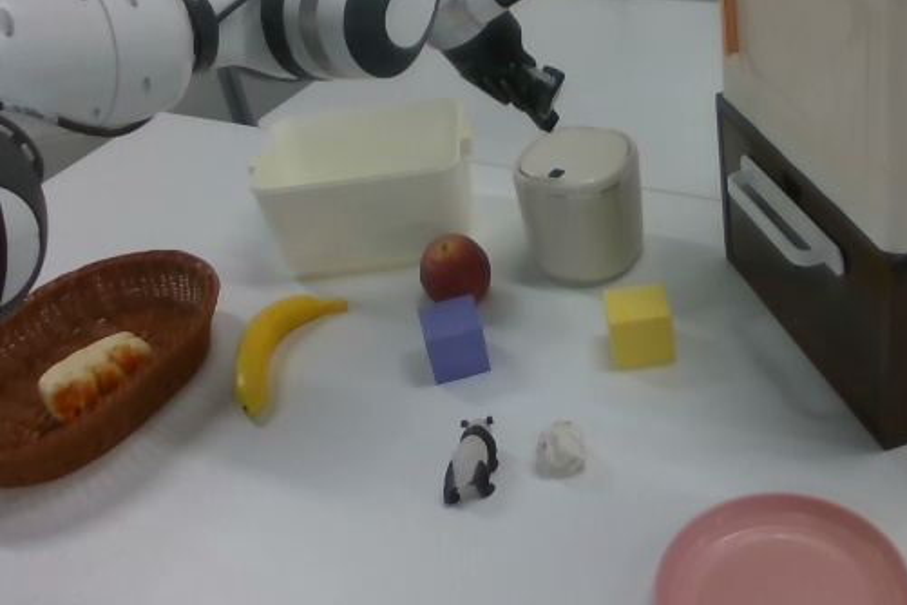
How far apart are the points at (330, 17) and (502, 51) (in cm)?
20.4
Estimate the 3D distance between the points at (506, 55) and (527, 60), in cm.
3.1
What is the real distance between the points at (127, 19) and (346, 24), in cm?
20.8
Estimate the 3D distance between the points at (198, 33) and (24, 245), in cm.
31.6
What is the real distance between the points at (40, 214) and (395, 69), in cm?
34.9
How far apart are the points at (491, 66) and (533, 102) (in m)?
0.088
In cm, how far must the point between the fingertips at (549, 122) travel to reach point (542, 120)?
2.3
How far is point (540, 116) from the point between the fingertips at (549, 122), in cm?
2.7
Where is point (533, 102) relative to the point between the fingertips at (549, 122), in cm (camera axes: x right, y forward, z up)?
-1.5, -5.2, 1.4
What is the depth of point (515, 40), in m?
1.019
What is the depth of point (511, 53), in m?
1.019
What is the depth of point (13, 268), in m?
0.571
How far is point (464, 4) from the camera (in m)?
0.950
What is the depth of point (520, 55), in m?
1.028
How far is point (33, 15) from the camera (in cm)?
62.1
